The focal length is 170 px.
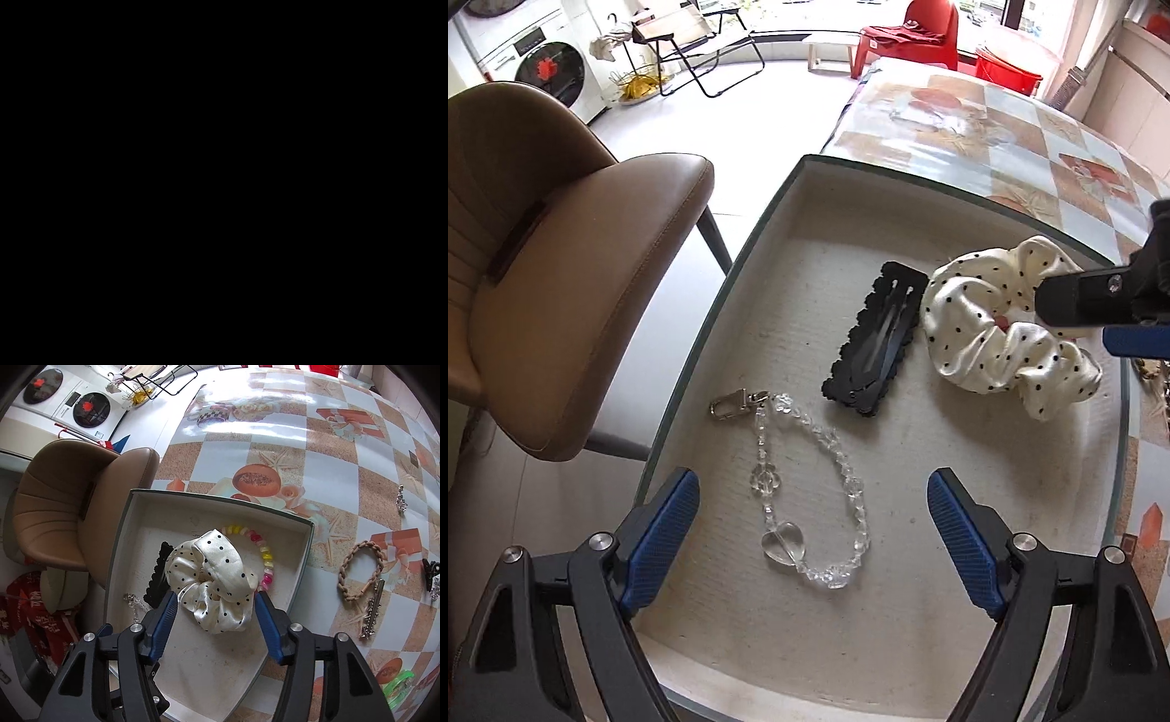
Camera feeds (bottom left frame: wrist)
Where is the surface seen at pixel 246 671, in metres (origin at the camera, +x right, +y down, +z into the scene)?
(0.034, 0.130, 0.150)

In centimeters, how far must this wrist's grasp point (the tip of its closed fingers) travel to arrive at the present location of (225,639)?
6.4

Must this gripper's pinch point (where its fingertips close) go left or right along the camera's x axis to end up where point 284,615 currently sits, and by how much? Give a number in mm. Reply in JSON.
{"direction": "right", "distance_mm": 38}

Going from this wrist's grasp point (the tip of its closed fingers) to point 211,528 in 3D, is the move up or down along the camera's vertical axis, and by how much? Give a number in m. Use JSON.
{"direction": "up", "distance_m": 0.061}

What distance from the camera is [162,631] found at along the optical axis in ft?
0.26

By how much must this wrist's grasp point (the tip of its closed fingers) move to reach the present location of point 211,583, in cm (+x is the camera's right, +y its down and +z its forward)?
(-0.4, -1.1, 0.8)

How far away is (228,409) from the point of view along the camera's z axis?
0.18 meters

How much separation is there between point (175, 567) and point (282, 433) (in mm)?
197

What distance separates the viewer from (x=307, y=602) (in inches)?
5.44

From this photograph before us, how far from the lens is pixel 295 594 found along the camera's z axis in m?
0.12

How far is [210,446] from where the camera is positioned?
0.19 m

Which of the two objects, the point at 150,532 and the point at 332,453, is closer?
the point at 332,453

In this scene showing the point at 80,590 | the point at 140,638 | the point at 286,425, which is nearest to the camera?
the point at 140,638

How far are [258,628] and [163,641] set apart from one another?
10.4 cm

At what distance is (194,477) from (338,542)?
0.18 meters

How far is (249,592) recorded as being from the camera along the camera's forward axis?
114 millimetres

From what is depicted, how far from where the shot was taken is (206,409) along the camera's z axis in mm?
198

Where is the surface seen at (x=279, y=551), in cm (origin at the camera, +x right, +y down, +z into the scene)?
(5.8, -0.1, 14.8)

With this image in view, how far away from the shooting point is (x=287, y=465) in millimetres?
153

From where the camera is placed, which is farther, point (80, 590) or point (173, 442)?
point (80, 590)

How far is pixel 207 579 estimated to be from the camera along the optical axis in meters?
0.15

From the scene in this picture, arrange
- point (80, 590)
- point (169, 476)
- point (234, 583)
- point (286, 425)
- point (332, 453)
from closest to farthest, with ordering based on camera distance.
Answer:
point (234, 583), point (332, 453), point (286, 425), point (169, 476), point (80, 590)

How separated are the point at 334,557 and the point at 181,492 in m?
0.16

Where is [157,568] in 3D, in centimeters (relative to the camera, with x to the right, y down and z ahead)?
(-6.8, 1.9, 19.1)

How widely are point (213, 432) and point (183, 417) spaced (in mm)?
85

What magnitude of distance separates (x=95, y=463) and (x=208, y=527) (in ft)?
2.17

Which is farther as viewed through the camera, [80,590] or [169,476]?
[80,590]
